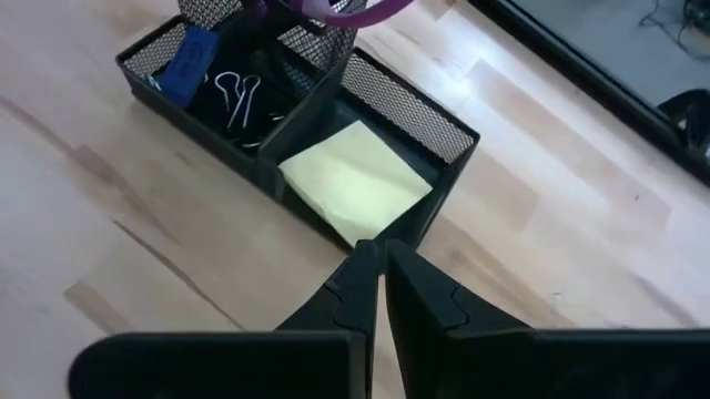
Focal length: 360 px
Input: What is the two-direction offset between the gripper axis and the organizer near (444, 123) (cm)?
Output: right: 5.3 cm; up: 1.6 cm
Input: tcp to the organizer near (444, 123) along the approach axis, how far
[cm]
Output: 16.3 cm
